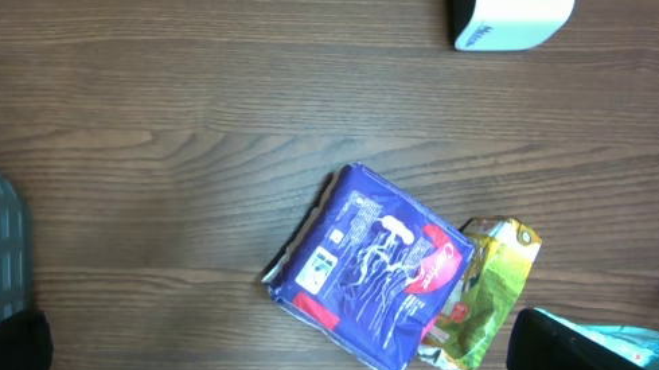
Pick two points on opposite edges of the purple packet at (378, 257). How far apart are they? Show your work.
Physical size ≈ 12.5 cm
Edges: (327, 334), (416, 201)
Size in the image = √((416 − 327)² + (334 − 201)²) = 160 px
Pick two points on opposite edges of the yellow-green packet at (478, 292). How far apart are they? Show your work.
Physical size ≈ 13.3 cm
Edges: (445, 369), (510, 218)
Size in the image = √((510 − 445)² + (369 − 218)²) = 164 px
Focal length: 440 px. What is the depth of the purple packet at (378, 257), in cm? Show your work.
Distance = focal length × physical size ÷ size in the image = 440 × 12.5 ÷ 160 = 34.4 cm
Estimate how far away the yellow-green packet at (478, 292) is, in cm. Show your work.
Distance = focal length × physical size ÷ size in the image = 440 × 13.3 ÷ 164 = 35.7 cm
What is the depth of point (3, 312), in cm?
30.0
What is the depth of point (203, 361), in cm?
38.2
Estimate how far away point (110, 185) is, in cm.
39.4
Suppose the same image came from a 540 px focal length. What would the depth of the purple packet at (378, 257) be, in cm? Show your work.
Distance = focal length × physical size ÷ size in the image = 540 × 12.5 ÷ 160 = 42.2 cm
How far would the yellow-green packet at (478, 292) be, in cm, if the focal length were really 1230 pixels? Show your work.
Distance = focal length × physical size ÷ size in the image = 1230 × 13.3 ÷ 164 = 99.8 cm
